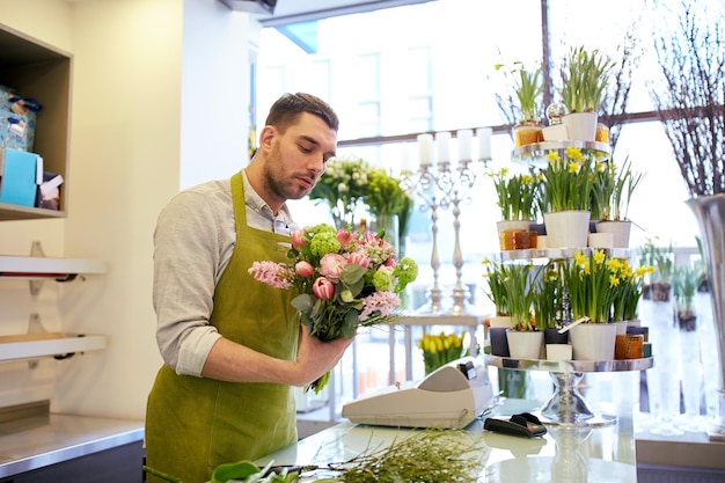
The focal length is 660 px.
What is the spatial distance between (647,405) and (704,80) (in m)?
1.67

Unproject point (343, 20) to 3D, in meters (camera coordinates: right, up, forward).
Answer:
(-0.14, 1.63, 4.86)

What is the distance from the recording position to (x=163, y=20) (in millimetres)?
2932

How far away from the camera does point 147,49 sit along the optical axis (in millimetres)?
2953

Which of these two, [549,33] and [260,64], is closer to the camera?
[549,33]

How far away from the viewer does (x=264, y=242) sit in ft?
5.63

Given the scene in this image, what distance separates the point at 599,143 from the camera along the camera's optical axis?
2236 mm

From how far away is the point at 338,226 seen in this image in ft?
13.4

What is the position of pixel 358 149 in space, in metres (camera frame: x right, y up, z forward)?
(-0.03, 0.65, 4.68)

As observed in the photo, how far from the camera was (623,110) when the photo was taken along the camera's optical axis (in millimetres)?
3514

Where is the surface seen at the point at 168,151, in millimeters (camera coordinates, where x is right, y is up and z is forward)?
(-847, 394, 2885)

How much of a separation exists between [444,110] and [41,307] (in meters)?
2.79

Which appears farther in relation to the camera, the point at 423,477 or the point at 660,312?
the point at 660,312

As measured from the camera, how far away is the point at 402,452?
114 centimetres

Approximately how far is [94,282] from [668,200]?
3.12 meters

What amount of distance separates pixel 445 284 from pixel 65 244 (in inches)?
91.0

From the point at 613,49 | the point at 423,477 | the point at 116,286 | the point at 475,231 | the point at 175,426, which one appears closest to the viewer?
the point at 423,477

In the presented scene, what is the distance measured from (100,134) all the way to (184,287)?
1.80m

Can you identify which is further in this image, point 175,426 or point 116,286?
point 116,286

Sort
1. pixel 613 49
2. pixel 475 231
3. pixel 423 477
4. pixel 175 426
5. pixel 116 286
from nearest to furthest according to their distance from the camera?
pixel 423 477, pixel 175 426, pixel 116 286, pixel 613 49, pixel 475 231

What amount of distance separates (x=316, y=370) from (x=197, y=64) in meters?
2.02

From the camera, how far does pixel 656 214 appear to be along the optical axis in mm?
3818

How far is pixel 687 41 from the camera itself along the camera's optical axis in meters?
3.15
